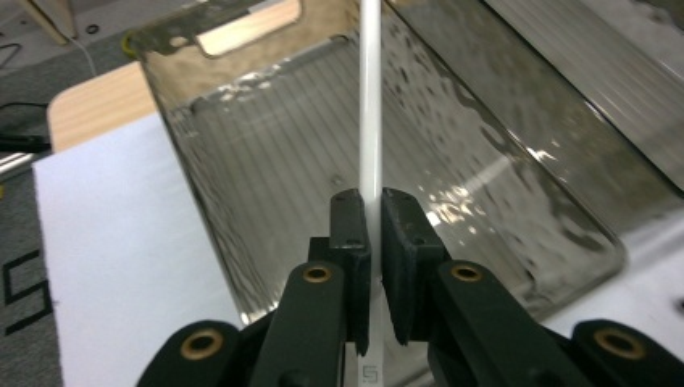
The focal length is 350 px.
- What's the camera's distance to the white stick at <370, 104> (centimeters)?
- approx. 9.6 cm
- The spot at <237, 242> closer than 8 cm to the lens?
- no
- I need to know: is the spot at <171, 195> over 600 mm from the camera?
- no
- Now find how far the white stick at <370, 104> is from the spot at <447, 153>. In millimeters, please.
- approx. 156 mm
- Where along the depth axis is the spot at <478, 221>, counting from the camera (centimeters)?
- approx. 23.0 cm
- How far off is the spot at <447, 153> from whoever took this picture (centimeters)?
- approx. 23.8 cm
